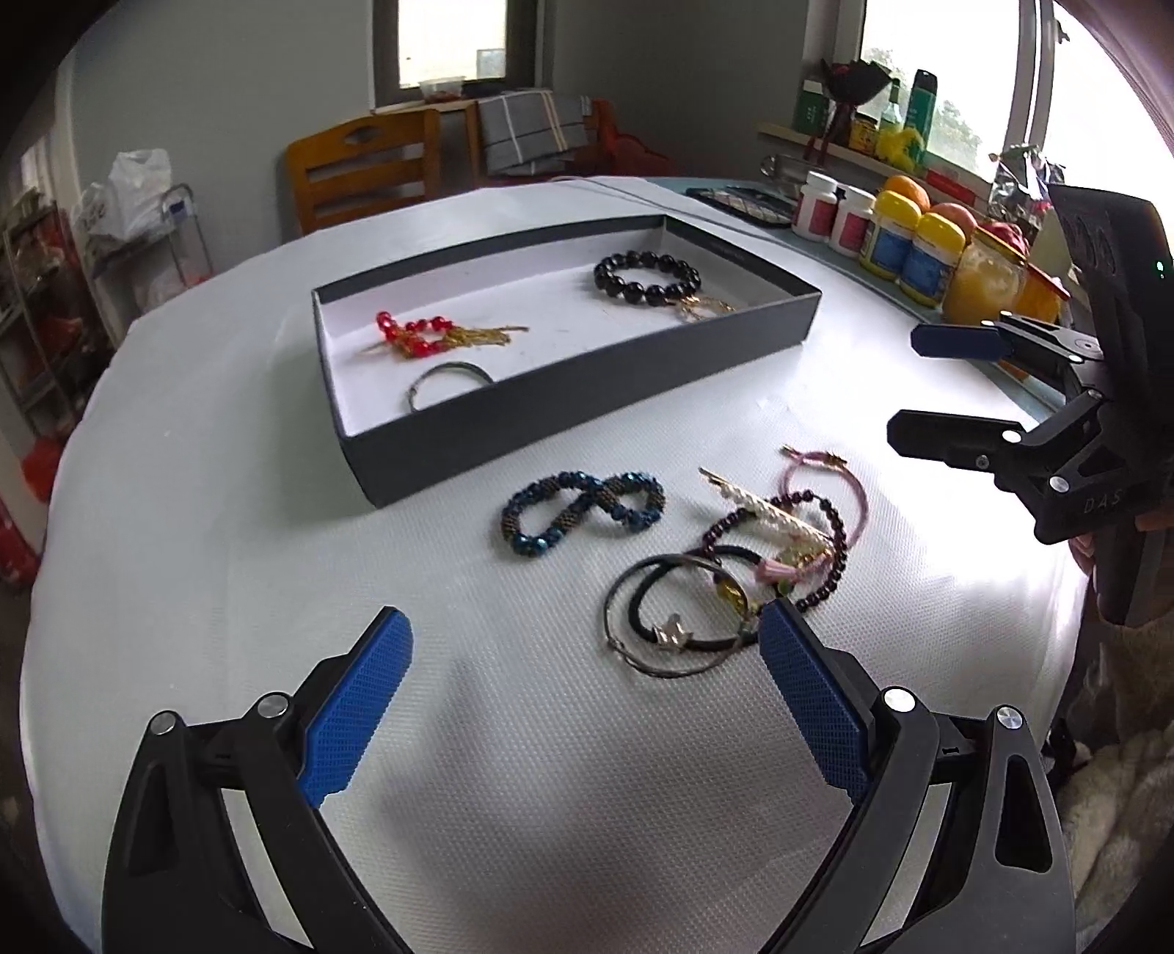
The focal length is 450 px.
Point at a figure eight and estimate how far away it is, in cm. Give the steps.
Location: (584, 506)
Endpoints: (500, 526), (662, 487)
Span in pixels = sqrt((662 - 500)**2 + (526 - 487)**2) = 167 px
Real span ~ 6.7 cm
Depth = focal length * real span / span in pixels = 450 * 6.7 / 167 = 18.1 cm
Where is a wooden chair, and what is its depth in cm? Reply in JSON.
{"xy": [367, 172], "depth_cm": 86.4}
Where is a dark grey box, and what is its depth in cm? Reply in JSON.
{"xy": [588, 381], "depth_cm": 19.5}
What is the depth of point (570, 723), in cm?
12.7
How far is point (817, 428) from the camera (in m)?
0.224
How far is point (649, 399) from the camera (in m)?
0.229
